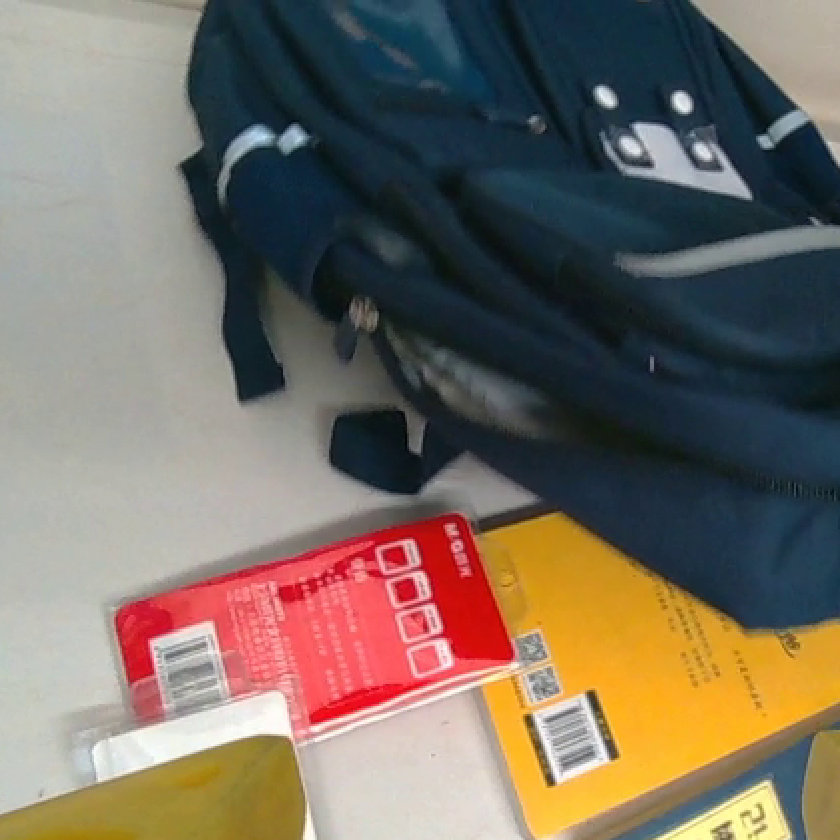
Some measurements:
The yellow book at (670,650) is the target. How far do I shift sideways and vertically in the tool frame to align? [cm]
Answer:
Move the gripper 6.3 centimeters to the right and 18.0 centimeters down.
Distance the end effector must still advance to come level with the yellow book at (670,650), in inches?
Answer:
The yellow book at (670,650): 10.1 inches.
